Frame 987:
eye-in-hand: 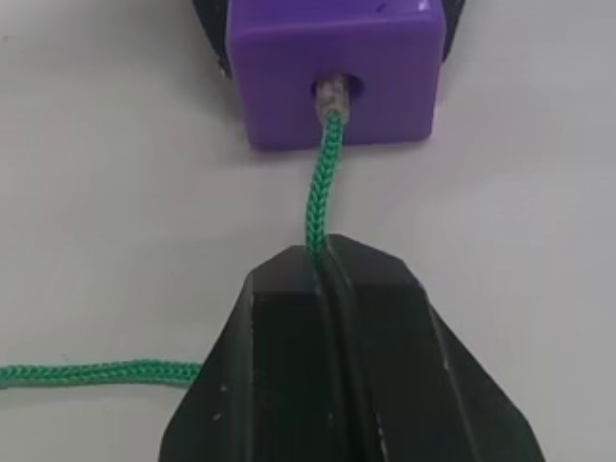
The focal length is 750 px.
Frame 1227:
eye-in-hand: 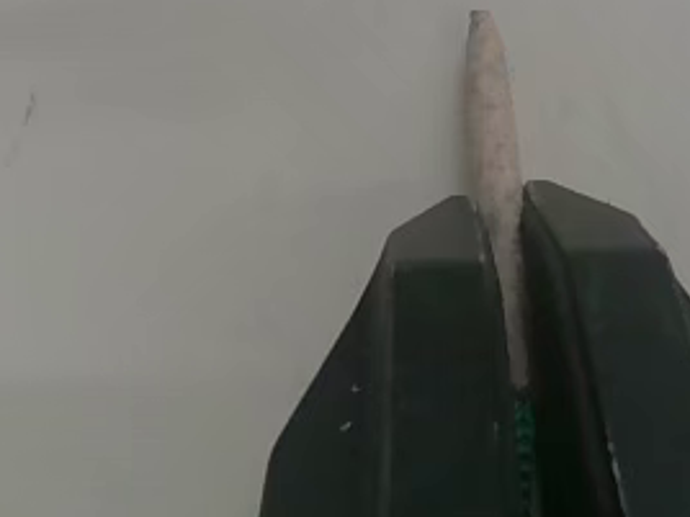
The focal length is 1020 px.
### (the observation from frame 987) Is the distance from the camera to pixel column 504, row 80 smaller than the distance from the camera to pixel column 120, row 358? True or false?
False.

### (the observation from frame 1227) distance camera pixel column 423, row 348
Looking through the camera, pixel column 423, row 348 is about 7.0 cm away.

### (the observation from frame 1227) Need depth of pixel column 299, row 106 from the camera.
The camera depth at pixel column 299, row 106 is 11.7 cm.

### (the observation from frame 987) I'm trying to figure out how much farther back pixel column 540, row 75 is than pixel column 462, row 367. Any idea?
Compared with pixel column 462, row 367, pixel column 540, row 75 is farther from the lens by 5.2 cm.

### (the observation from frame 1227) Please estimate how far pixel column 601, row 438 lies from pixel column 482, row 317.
Straight-line distance, pixel column 601, row 438 to pixel column 482, row 317: 1.2 cm.

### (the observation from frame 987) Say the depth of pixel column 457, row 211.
The depth of pixel column 457, row 211 is 11.3 cm.

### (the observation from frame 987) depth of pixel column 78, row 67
Pixel column 78, row 67 appears at a camera distance of 13.3 cm.

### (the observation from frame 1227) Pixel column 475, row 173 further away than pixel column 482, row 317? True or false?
True.

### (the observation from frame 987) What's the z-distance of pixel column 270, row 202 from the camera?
The range from the camera to pixel column 270, row 202 is 11.5 cm.

